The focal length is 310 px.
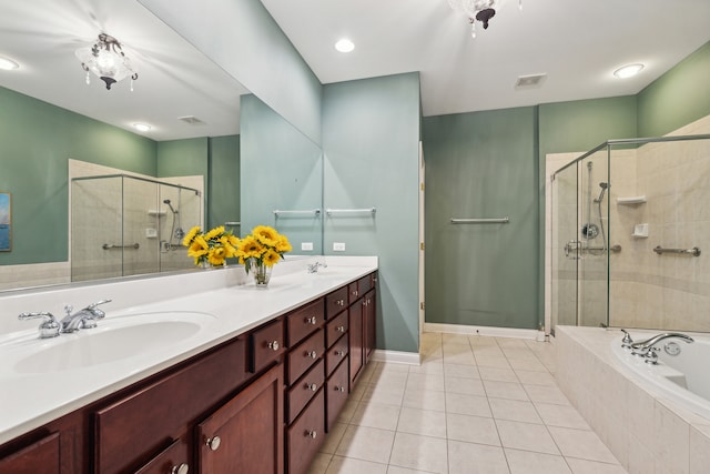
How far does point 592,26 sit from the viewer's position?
7.02 ft

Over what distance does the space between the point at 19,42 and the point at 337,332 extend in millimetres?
1601

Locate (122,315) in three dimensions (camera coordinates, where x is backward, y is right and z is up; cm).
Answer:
(-102, -77, -26)

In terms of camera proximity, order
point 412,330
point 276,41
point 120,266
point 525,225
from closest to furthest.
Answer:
point 120,266 → point 276,41 → point 412,330 → point 525,225

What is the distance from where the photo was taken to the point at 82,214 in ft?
3.27

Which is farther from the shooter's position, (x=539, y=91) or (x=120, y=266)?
(x=539, y=91)

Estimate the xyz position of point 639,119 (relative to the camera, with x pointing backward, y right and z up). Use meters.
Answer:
(-3.09, 2.84, 1.17)

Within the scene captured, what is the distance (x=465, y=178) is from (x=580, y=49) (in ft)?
4.80

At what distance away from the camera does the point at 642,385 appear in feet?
4.60

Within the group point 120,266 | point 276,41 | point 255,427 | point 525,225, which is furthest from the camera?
point 525,225

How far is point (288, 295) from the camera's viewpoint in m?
1.38

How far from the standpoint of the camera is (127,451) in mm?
561

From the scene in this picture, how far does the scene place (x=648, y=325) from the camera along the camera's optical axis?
2.65 metres

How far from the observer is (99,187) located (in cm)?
106

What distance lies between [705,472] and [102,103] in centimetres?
240

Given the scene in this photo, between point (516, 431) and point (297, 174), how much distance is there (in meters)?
2.28

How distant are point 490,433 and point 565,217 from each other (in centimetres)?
225

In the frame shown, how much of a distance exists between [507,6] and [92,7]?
2.17 meters

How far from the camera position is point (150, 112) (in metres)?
1.23

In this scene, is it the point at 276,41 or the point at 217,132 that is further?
the point at 276,41

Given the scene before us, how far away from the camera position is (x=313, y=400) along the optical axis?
1380 millimetres

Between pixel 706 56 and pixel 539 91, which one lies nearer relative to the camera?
pixel 706 56

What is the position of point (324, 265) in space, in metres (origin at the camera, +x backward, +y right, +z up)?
(-2.66, -0.26, -0.25)
